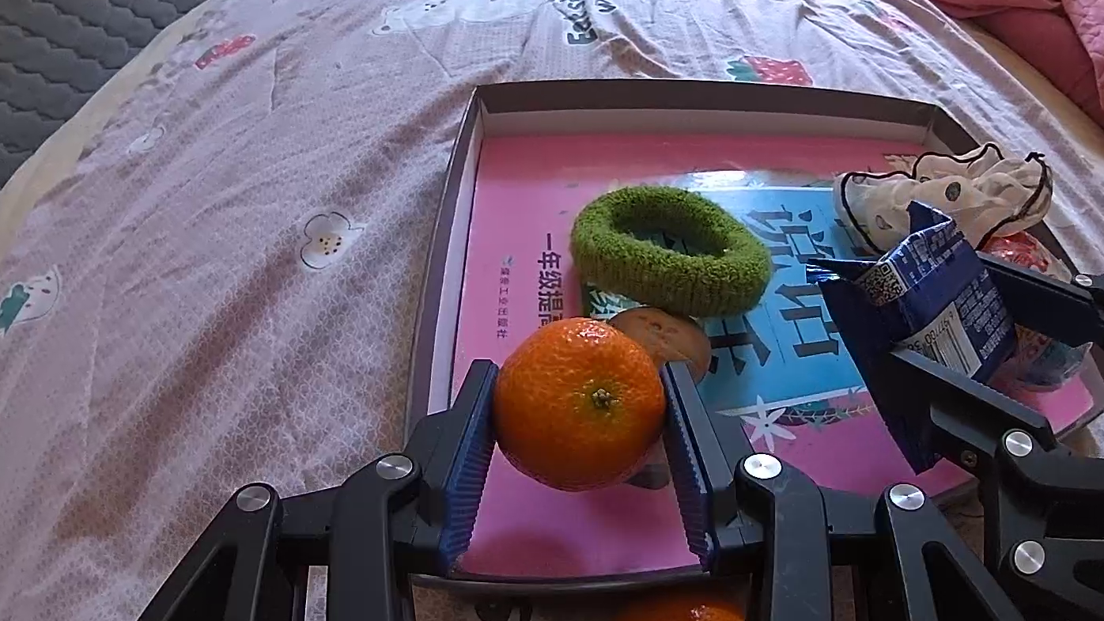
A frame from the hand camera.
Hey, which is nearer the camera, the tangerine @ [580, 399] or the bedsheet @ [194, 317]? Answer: tangerine
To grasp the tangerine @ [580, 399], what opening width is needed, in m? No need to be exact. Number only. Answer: 0.04
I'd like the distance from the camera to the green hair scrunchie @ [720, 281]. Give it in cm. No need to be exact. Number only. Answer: 14
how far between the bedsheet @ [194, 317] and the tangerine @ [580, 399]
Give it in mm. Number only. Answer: 179
